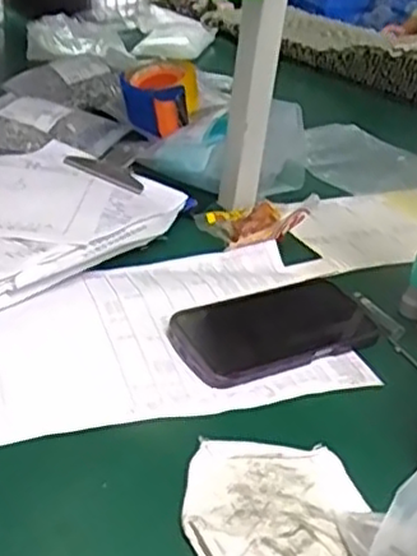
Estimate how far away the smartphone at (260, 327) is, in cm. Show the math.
Edges: (177, 354), (362, 308)
True span parallel to the image plane: about 15.4 cm
Apparent span = sqrt((362 - 177)^2 + (354 - 308)^2) = 191 px
Focal length: about 740 px
Distance from the camera = focal length * true span / apparent span = 740 * 15.4 / 191 = 59.7 cm
